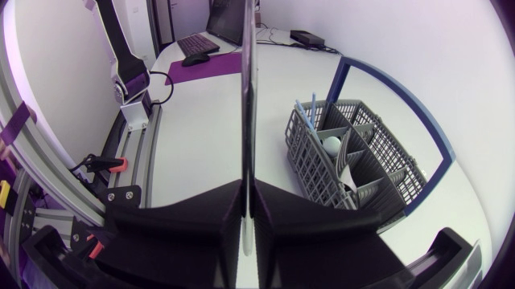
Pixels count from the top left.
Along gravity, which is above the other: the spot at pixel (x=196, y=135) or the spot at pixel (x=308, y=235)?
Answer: The spot at pixel (x=308, y=235).
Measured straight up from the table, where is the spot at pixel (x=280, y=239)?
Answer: About 23.2 cm.
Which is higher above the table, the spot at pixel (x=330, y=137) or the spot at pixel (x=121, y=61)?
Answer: The spot at pixel (x=121, y=61).
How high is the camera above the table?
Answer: About 28.0 cm.
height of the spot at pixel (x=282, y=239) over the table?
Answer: About 23.2 cm.
